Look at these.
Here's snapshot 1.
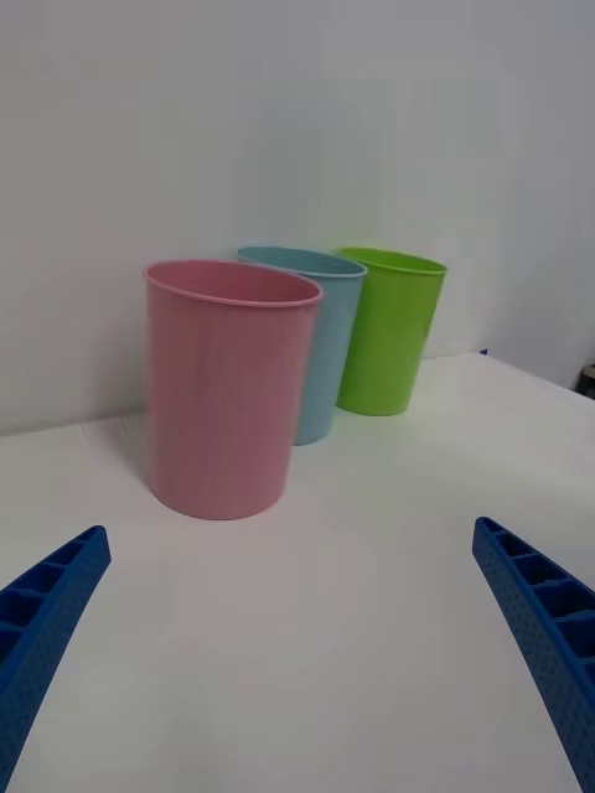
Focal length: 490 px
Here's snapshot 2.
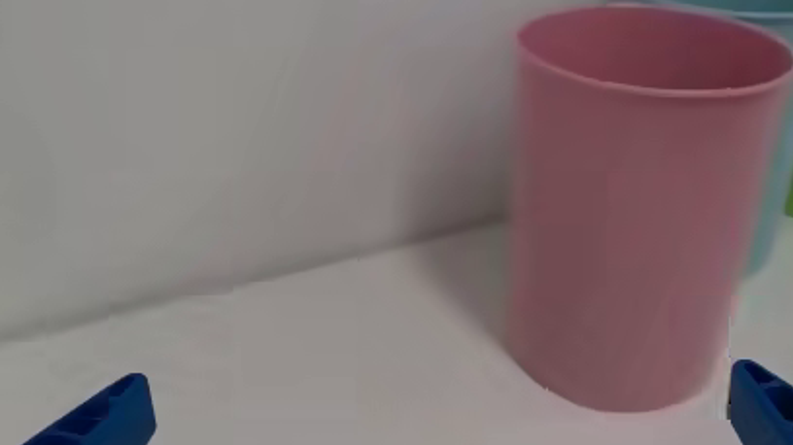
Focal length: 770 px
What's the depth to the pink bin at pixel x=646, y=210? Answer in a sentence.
Its depth is about 416 mm.
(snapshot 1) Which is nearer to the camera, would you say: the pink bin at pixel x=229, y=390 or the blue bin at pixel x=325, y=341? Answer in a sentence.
The pink bin is in front.
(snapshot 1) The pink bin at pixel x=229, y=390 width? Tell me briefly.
The pink bin at pixel x=229, y=390: about 142 mm.
